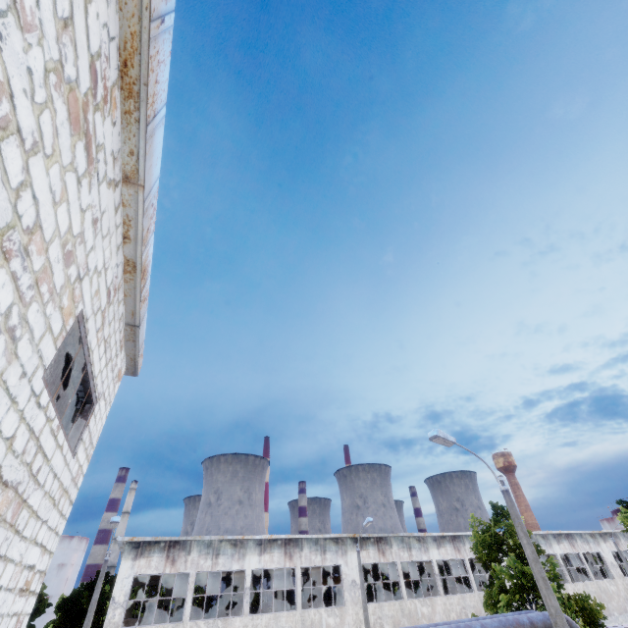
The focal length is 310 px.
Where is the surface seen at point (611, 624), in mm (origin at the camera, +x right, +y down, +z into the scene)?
(31536, 32886, 33250)

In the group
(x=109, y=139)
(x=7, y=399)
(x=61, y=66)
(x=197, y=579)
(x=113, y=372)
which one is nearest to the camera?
(x=61, y=66)

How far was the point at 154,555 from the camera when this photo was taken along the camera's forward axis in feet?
73.9

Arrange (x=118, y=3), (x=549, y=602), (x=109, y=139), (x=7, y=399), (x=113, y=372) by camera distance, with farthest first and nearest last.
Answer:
(x=549, y=602) → (x=113, y=372) → (x=109, y=139) → (x=118, y=3) → (x=7, y=399)

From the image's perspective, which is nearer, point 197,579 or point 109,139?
point 109,139

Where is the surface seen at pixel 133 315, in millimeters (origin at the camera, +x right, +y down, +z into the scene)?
(-3756, 31, 6551)

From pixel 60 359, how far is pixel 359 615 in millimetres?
30730

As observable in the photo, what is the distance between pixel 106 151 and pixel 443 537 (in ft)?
133

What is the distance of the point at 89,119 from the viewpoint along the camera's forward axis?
10.3 feet

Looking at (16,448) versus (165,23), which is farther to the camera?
(165,23)

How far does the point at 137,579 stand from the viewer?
3222cm

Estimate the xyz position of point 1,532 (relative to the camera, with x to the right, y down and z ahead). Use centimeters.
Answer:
(-335, 234, 337)

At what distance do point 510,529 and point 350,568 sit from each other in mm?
17846

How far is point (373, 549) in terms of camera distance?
28.6m

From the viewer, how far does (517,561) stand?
1402 centimetres

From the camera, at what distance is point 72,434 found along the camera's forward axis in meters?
5.61

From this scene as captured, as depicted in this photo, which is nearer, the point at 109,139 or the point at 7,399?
the point at 7,399

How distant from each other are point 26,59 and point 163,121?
2881mm

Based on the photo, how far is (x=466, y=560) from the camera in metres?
31.4

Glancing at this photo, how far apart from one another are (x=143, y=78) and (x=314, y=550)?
32.5 meters

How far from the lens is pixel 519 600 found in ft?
43.9

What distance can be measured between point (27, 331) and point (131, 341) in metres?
4.57

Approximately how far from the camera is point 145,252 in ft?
18.5
